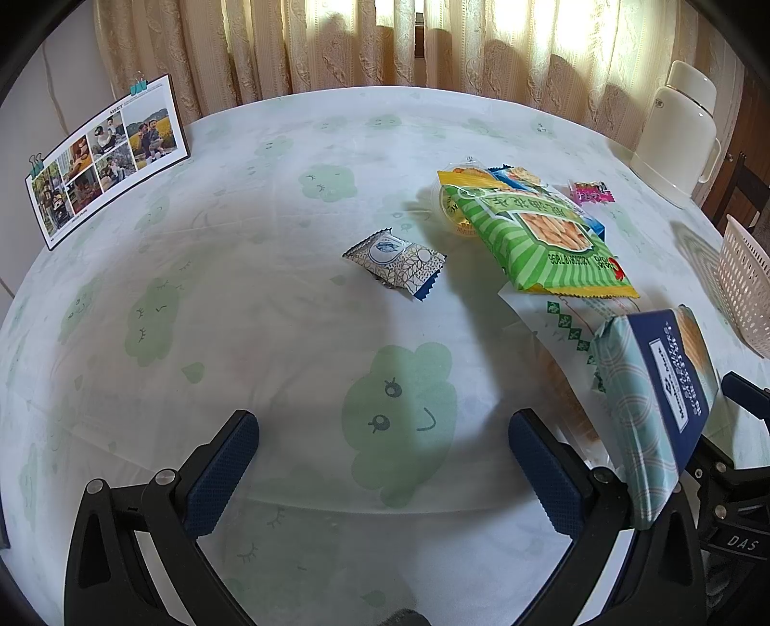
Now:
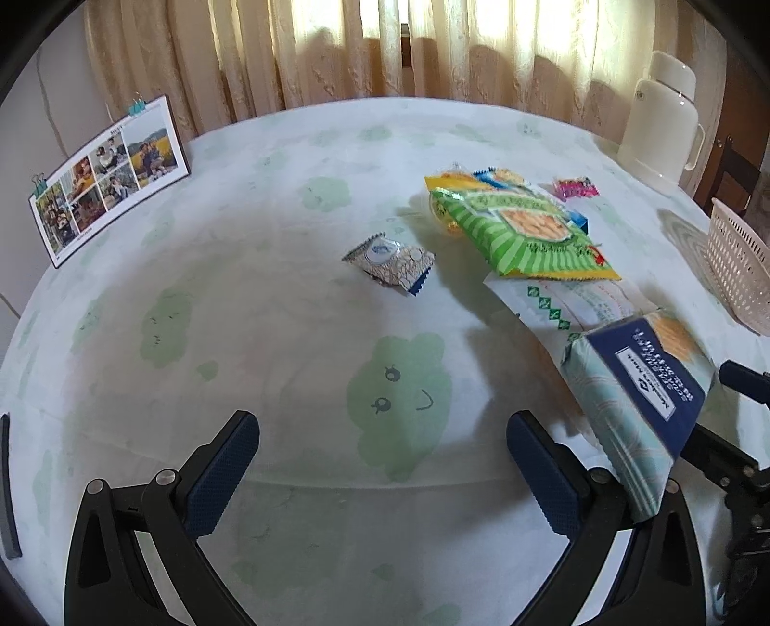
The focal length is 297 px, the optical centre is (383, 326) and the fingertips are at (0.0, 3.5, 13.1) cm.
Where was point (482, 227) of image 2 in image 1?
[500, 232]
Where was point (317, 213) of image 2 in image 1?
[319, 202]
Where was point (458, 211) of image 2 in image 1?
[474, 212]
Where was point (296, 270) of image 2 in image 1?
[293, 265]
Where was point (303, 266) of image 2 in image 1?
[302, 261]
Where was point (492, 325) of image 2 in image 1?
[502, 339]
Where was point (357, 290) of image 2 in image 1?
[358, 291]
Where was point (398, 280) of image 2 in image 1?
[404, 283]
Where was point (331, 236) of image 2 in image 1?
[332, 229]
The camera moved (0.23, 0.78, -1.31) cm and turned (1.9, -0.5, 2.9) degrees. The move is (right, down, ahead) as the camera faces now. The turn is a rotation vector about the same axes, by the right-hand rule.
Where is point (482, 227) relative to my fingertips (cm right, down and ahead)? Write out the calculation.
Same point in image 1: (500, 232)
Lens distortion: too large to triangulate
Depth: about 12.4 cm
Right of the camera: about 4.5 cm
Down from the camera: about -4.5 cm
Offset = (right, down, depth) - fingertips = (4.5, -4.5, 12.4) - (0.0, 3.5, 13.1) = (4.5, -8.0, -0.7) cm
Between the fingers? no
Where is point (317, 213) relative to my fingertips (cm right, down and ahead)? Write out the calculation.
Same point in image 1: (319, 202)
Lens distortion: small
Without the rotation = (319, 202) rotated by (-1.9, 0.5, -2.9) degrees = (317, 217)
Shift in y = 217 - 213 = 4 px, too small to triangulate
Depth: about 21.3 cm
Right of the camera: about -5.0 cm
Down from the camera: about -8.7 cm
Offset = (right, down, depth) - fingertips = (-5.0, -8.7, 21.3) - (0.0, 3.5, 13.1) = (-5.0, -12.2, 8.2) cm
Between the fingers? no
